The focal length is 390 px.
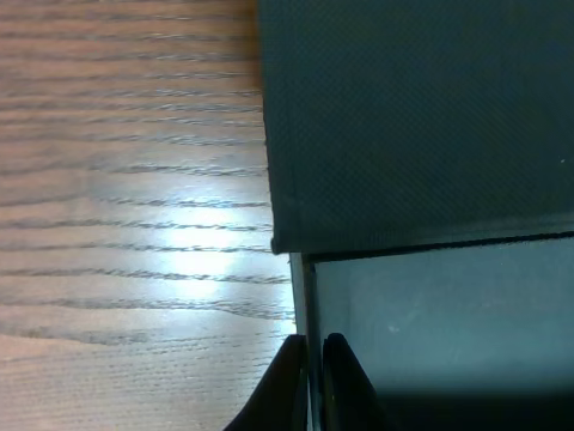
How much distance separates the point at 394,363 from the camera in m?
0.183

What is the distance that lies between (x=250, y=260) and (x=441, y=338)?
97 mm

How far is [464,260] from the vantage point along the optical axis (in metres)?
0.158

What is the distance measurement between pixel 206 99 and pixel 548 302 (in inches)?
6.67

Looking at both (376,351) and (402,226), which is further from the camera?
(376,351)

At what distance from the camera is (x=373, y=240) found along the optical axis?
60mm

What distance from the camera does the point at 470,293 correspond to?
16.6cm

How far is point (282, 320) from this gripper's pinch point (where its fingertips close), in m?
0.079

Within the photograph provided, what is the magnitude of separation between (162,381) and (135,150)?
11.1 cm

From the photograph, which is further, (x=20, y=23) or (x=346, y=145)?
(x=20, y=23)

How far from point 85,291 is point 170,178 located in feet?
0.208

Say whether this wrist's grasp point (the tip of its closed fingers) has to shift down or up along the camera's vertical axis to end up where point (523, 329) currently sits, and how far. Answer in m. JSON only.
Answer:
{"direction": "down", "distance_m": 0.020}

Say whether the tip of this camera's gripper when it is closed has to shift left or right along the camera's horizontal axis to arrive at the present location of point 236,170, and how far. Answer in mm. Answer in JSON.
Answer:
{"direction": "left", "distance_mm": 24}

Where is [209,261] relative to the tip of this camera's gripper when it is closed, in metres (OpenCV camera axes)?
(-0.036, -0.015, 0.064)

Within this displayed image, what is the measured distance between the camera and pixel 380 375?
186mm

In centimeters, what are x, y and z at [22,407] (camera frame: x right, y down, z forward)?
(-12.6, 9.2, 19.2)

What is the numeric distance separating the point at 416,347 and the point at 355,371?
0.122 m

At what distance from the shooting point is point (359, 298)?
16.6cm

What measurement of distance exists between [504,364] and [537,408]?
4.1 centimetres

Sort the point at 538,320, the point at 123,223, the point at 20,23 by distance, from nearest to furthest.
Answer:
the point at 20,23, the point at 123,223, the point at 538,320

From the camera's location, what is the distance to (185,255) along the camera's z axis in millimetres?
158

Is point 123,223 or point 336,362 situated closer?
point 336,362

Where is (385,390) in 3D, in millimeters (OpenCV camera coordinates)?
(49, 88, 190)

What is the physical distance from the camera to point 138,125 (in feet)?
0.449

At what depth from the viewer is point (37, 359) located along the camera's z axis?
18.0 centimetres

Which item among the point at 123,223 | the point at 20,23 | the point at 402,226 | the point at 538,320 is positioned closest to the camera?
the point at 402,226

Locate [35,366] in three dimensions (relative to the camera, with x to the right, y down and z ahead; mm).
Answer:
(-113, 68, 181)
